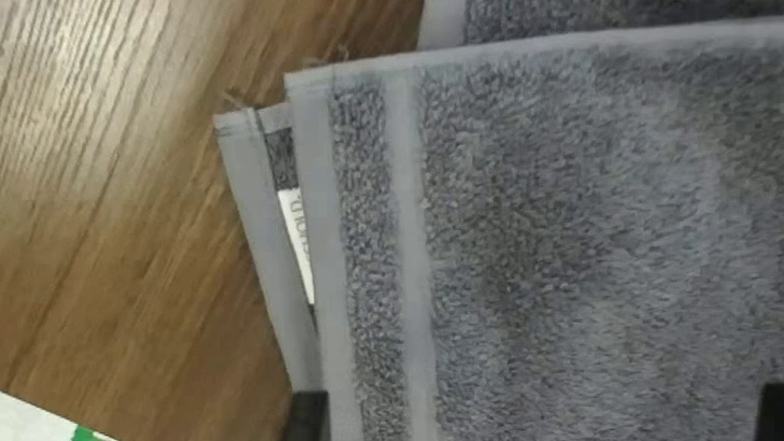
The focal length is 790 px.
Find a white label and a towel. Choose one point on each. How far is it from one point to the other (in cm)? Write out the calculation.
White label: pixel (290, 198), depth: about 25.7 cm
Towel: pixel (578, 187), depth: about 24.2 cm
Gap in the image plane: about 9.0 cm
Depth gap = 25.7 - 24.2 = 1.5 cm
Straight-line distance = sqrt(gap in the image plane^2 + depth gap^2) = sqrt(9.0^2 + 1.5^2) = 9.1 cm
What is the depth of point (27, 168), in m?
0.257
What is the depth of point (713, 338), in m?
0.258
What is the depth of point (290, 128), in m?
0.250
